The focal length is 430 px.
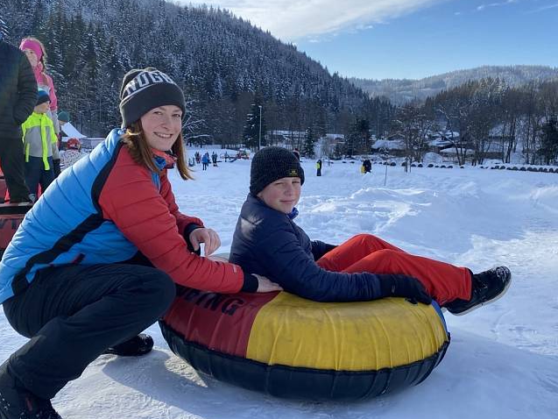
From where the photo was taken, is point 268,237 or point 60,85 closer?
point 268,237

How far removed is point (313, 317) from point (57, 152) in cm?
550

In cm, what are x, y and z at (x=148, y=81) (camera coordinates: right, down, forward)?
(-62, -61, 206)

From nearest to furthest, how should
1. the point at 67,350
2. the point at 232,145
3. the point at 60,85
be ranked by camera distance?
the point at 67,350 → the point at 60,85 → the point at 232,145

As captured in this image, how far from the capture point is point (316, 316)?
6.75 feet

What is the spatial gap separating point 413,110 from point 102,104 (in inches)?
1521

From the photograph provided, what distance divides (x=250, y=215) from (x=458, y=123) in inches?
2628

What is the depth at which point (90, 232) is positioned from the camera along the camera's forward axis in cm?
193

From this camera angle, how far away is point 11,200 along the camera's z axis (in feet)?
16.3

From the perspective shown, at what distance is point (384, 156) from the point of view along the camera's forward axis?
185 ft

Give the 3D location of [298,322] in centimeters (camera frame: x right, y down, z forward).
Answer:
(9, 52, 203)

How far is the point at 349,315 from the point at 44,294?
4.51ft

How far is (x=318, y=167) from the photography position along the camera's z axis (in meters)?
25.8

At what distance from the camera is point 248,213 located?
8.02ft

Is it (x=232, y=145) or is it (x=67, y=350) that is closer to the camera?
(x=67, y=350)

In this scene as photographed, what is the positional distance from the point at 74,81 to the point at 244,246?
61.2 meters

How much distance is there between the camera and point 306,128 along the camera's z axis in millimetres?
72752

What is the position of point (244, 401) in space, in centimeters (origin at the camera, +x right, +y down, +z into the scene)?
(-16, 92, 211)

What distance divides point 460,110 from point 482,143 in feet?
31.3

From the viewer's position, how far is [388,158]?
53767 millimetres

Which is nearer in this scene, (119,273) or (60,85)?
(119,273)

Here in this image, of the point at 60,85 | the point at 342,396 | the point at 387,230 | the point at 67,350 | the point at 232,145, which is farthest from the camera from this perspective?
the point at 232,145

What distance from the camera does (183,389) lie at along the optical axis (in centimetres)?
220
